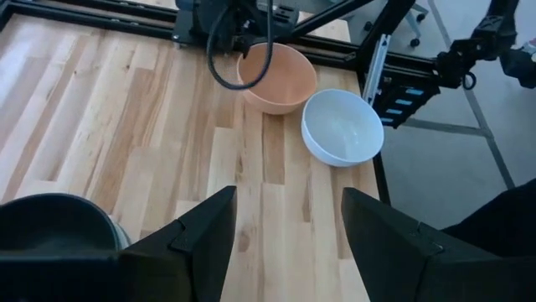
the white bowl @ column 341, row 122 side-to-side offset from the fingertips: Right 13 centimetres
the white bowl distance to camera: 52 centimetres
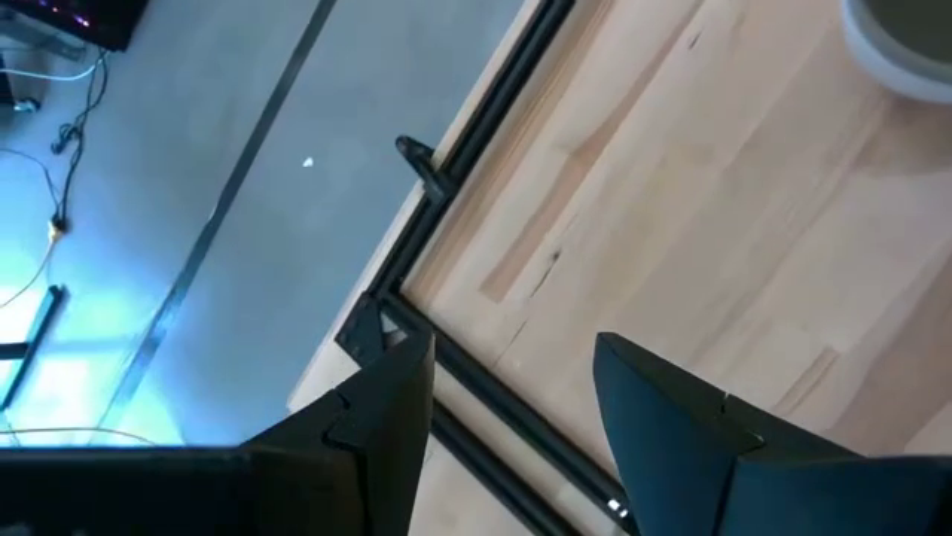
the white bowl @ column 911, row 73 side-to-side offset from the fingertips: Right 22 centimetres
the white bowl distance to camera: 25 centimetres
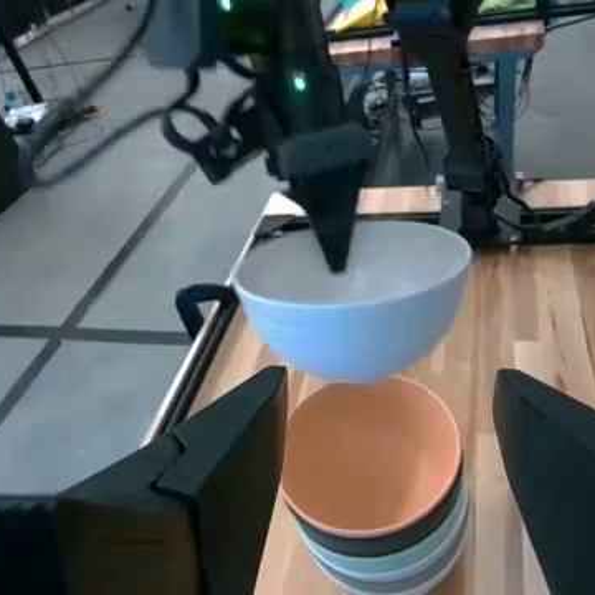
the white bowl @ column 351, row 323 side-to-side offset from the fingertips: Left 1 centimetre
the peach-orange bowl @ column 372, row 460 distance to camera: 44 centimetres
